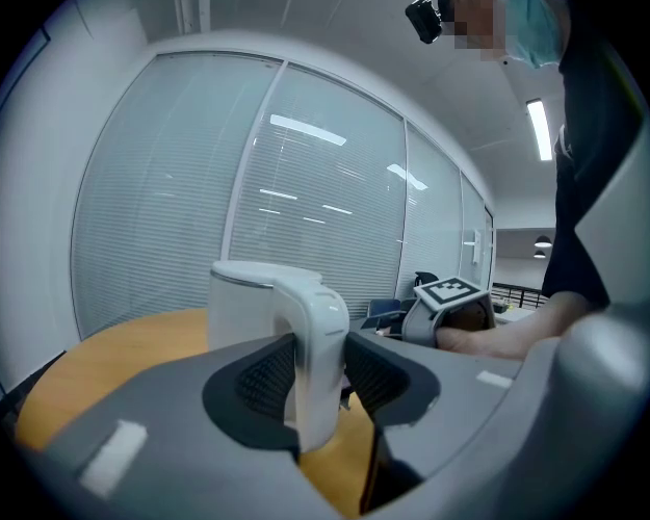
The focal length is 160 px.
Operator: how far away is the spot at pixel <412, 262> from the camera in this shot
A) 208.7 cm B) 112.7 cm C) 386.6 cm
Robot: B) 112.7 cm
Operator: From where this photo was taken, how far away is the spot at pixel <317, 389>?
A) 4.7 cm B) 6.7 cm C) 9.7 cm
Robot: C) 9.7 cm
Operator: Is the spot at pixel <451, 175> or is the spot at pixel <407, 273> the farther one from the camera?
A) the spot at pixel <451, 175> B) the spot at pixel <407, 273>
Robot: A) the spot at pixel <451, 175>
